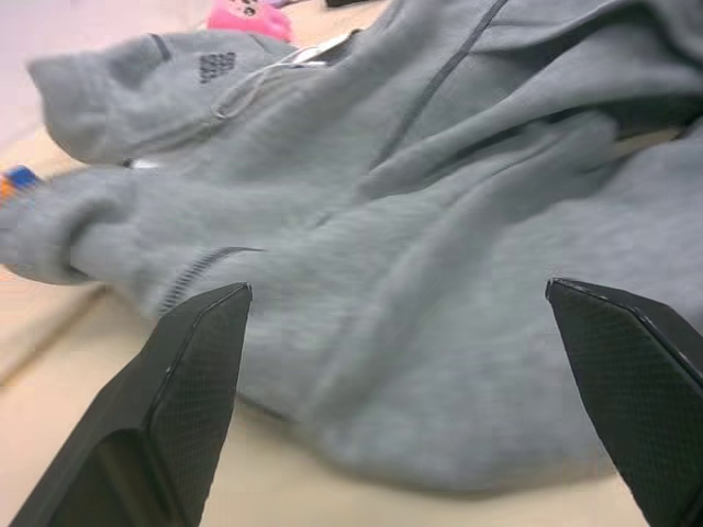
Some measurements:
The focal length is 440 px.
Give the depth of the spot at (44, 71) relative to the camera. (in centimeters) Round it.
The camera is 29cm from the spot at (44, 71).
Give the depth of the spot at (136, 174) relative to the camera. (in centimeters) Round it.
The camera is 23cm from the spot at (136, 174).
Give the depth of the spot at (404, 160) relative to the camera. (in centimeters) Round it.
The camera is 21cm from the spot at (404, 160).
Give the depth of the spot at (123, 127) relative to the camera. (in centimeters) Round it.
The camera is 29cm from the spot at (123, 127).
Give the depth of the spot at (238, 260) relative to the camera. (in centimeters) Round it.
The camera is 16cm from the spot at (238, 260).
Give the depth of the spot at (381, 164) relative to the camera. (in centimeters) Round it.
The camera is 21cm from the spot at (381, 164).
